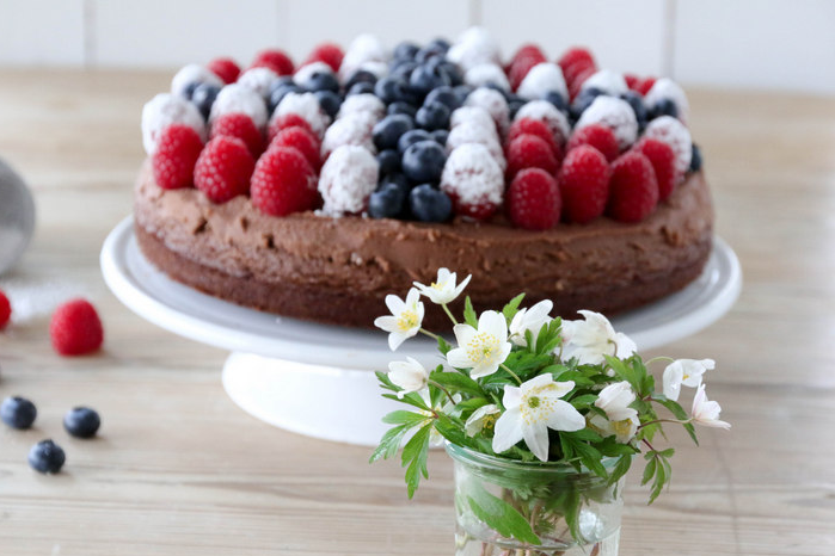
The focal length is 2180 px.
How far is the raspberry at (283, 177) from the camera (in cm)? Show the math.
Opposite edges: (283, 146), (283, 217)
Actual size ~ 2.9 cm
Apparent size = 217 - 146 = 71 px
Depth = focal length * actual size / apparent size = 2180 * 2.9 / 71 = 89.0 cm
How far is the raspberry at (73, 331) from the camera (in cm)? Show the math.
Opposite edges: (76, 297), (76, 356)
Actual size ~ 2.7 cm
Apparent size = 356 - 297 = 59 px
Depth = focal length * actual size / apparent size = 2180 * 2.7 / 59 = 99.8 cm
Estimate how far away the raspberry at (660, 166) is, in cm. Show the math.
Opposite edges: (641, 138), (669, 196)
Actual size ~ 2.7 cm
Apparent size = sqrt((669 - 641)**2 + (196 - 138)**2) = 64 px
Depth = focal length * actual size / apparent size = 2180 * 2.7 / 64 = 92.0 cm
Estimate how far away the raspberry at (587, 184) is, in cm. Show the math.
Opposite edges: (584, 144), (584, 224)
Actual size ~ 3.2 cm
Apparent size = 224 - 144 = 80 px
Depth = focal length * actual size / apparent size = 2180 * 3.2 / 80 = 87.2 cm
